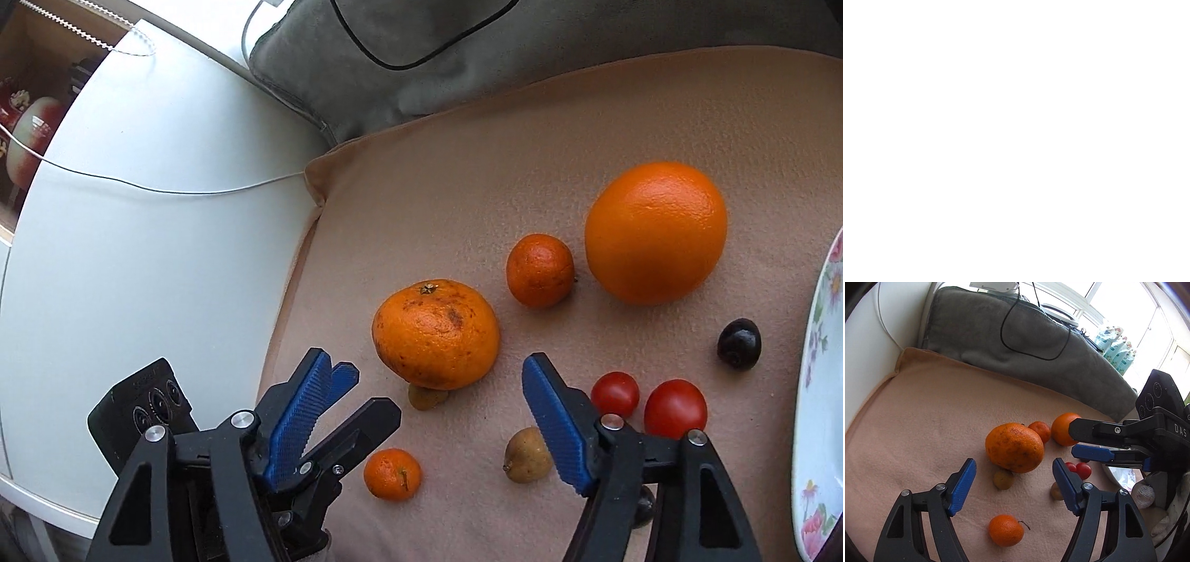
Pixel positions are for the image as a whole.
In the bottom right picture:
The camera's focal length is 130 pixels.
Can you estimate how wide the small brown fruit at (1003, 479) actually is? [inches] 0.9 inches.
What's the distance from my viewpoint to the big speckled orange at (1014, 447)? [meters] 0.131 meters.
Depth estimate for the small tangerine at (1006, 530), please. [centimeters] 9.1 centimeters.
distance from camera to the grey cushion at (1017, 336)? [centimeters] 24.0 centimeters.
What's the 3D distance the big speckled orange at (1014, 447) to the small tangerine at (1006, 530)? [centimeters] 8.3 centimeters.
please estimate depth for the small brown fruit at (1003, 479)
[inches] 5.5 inches.
